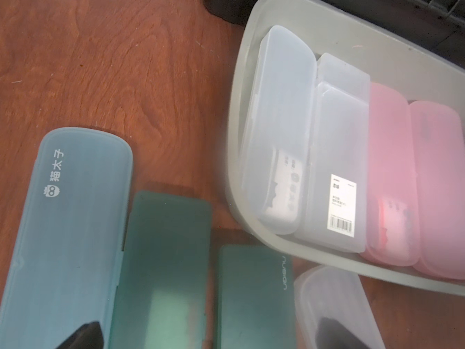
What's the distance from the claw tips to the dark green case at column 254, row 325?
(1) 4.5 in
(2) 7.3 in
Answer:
1
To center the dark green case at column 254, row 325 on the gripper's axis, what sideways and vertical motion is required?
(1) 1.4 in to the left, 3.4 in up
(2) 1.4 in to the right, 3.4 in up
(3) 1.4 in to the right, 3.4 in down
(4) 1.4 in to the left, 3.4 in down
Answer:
3
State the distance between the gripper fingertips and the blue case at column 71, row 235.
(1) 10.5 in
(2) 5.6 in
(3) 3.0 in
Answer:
2
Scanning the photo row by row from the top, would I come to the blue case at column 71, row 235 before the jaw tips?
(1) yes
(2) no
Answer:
1
